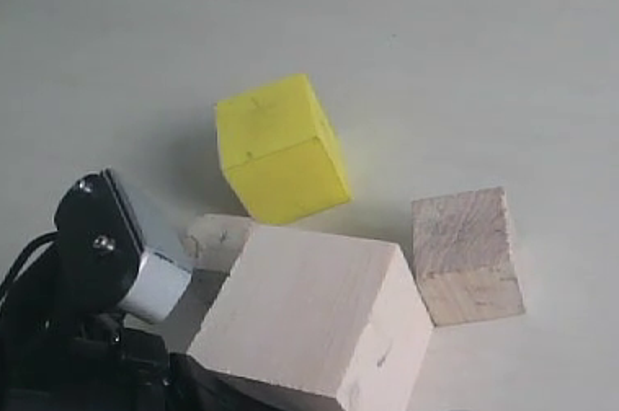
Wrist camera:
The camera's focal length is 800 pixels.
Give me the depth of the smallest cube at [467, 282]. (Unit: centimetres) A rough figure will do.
41cm

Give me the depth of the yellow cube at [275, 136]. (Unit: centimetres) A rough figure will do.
47cm

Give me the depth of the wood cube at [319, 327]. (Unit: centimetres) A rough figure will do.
36cm

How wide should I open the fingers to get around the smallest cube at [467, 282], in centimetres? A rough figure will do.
5cm

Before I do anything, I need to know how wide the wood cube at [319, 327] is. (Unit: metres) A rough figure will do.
0.11m

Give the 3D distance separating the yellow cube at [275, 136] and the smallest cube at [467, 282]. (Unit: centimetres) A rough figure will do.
15cm

